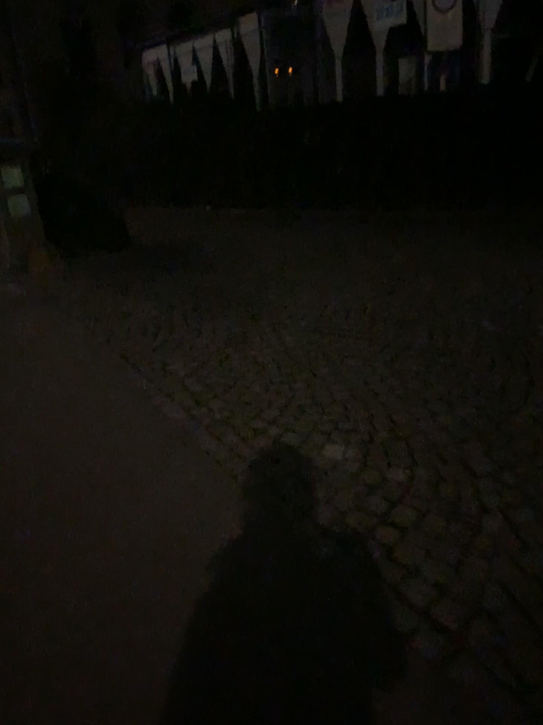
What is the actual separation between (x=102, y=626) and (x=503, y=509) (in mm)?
1319

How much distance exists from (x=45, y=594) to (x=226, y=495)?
0.67 meters

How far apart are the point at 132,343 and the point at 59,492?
1429 millimetres

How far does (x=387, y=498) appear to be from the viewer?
83.3 inches

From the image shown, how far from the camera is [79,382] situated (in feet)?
10.2

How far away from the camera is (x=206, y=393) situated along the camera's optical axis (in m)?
2.91

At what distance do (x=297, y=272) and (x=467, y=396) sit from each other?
2.38m

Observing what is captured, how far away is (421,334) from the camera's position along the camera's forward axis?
11.3 feet

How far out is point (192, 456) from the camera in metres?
2.42

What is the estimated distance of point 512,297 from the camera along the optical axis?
12.9 feet

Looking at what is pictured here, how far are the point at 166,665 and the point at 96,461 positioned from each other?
1.04m

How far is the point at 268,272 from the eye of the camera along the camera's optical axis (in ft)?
16.0

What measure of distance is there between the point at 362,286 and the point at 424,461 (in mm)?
2303

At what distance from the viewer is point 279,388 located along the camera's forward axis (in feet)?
9.59

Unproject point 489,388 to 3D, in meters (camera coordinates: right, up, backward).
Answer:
(1.02, -0.16, -2.79)

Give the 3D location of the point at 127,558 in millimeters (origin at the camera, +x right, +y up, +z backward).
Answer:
(-458, -651, -1923)

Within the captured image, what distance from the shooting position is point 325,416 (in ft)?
8.69

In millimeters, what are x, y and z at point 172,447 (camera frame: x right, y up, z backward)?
(-404, -384, -2482)
